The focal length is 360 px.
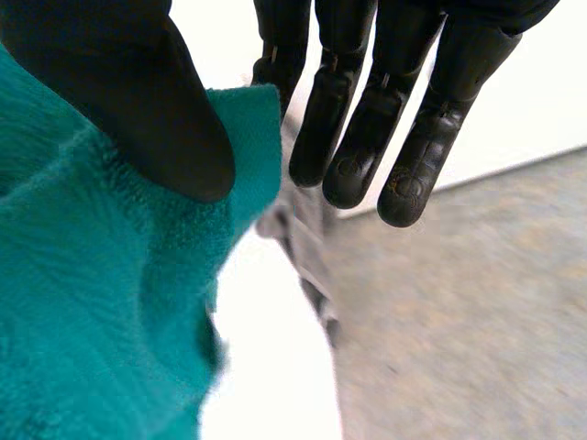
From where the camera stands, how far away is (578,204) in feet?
2.177

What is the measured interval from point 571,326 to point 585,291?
69mm

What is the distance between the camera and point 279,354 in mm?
395

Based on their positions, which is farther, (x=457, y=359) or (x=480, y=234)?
(x=480, y=234)

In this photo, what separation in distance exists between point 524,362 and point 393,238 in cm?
32.0

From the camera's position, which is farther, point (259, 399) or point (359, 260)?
point (359, 260)

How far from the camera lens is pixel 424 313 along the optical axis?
638 mm

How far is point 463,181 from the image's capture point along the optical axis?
78.3cm

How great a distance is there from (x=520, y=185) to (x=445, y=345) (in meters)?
0.382

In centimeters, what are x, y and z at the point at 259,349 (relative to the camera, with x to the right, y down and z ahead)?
(-3.0, 12.8, 34.7)

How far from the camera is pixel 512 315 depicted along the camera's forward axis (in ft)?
1.907

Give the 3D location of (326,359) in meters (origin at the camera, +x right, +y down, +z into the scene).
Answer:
(0.060, 0.238, 0.601)

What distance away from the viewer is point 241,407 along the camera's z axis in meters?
0.284

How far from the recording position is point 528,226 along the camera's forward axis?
672mm

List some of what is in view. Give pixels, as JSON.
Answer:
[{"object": "green towel", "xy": [93, 303]}]

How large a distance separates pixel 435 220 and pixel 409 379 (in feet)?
1.100

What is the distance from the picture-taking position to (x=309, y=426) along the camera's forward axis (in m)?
0.424

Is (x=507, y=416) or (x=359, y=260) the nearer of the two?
(x=507, y=416)
